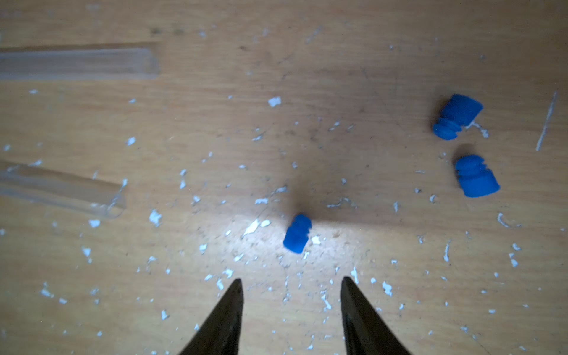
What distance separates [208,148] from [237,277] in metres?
0.092

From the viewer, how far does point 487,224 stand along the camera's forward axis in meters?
0.126

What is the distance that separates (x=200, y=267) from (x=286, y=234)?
0.074 metres

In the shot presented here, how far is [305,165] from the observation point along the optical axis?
130mm

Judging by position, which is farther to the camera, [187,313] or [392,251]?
[187,313]

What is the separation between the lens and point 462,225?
128 mm

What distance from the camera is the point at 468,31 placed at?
0.109 metres

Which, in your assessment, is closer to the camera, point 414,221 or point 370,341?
point 370,341

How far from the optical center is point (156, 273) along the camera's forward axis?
156 millimetres

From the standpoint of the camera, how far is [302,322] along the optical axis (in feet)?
0.499

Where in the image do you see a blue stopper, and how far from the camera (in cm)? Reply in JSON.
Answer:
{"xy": [297, 233], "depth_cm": 12.8}

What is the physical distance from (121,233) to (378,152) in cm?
19.5

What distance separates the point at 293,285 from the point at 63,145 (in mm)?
193

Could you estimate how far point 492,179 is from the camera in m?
0.111

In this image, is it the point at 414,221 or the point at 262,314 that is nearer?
the point at 414,221

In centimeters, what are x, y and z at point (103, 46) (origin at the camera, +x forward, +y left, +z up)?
(12.9, 12.0, 7.8)

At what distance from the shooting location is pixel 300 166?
0.429 ft

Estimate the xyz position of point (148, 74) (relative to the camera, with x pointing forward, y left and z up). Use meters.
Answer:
(0.129, 0.091, 0.061)
